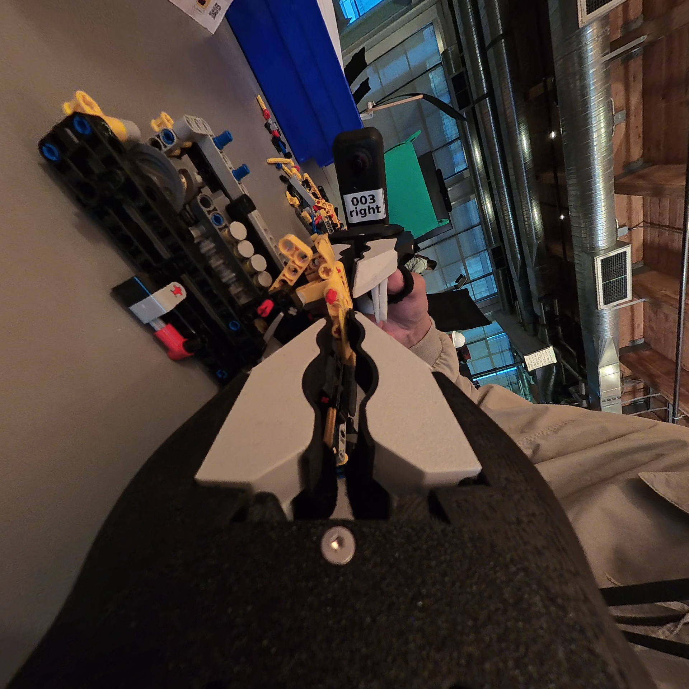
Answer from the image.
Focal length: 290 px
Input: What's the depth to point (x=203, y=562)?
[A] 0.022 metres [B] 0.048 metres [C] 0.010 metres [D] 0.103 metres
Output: B
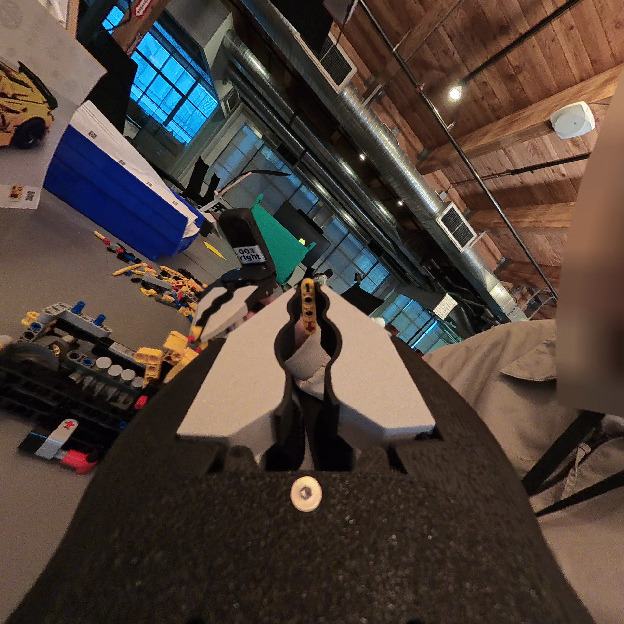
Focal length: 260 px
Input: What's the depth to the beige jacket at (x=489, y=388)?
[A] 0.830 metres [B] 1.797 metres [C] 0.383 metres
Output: C
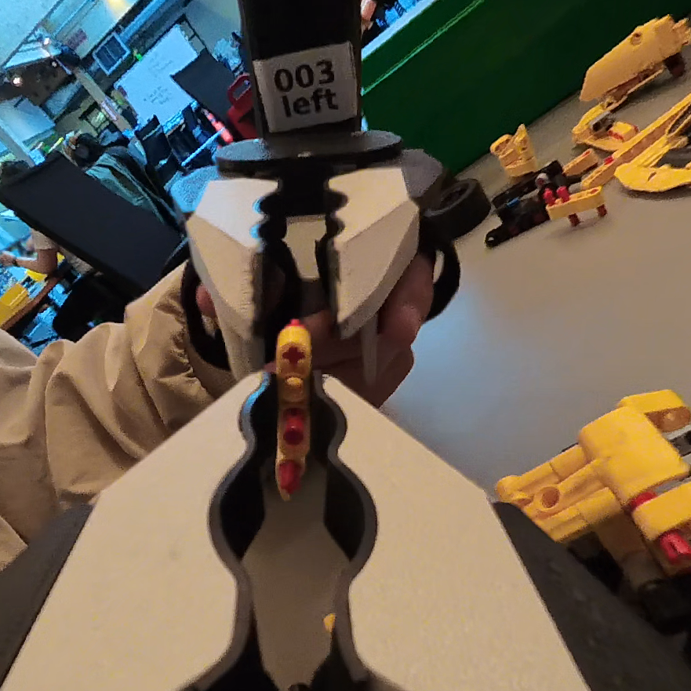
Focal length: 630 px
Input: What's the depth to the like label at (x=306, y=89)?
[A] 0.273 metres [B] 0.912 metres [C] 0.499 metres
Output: A
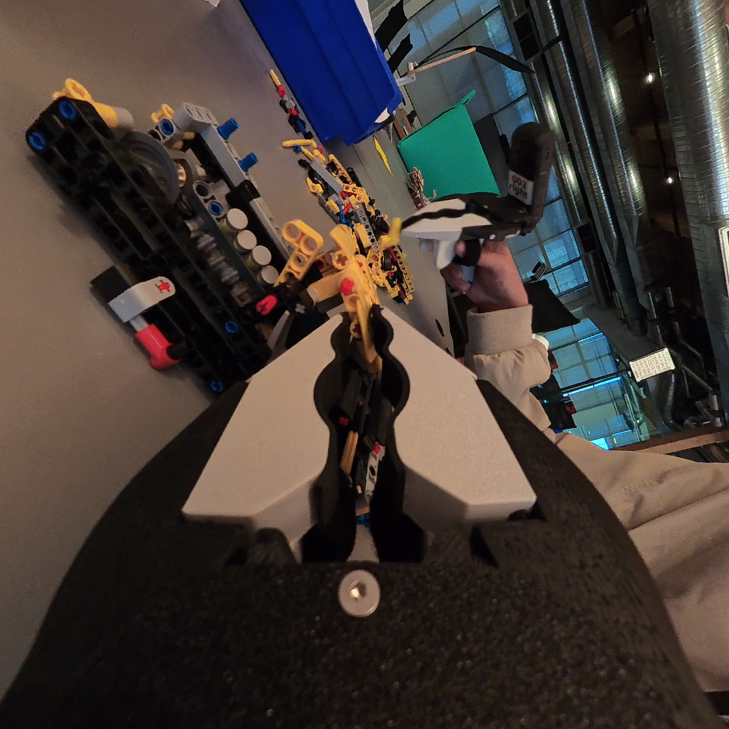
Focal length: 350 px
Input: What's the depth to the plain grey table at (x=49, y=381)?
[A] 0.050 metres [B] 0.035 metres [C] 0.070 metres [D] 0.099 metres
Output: D
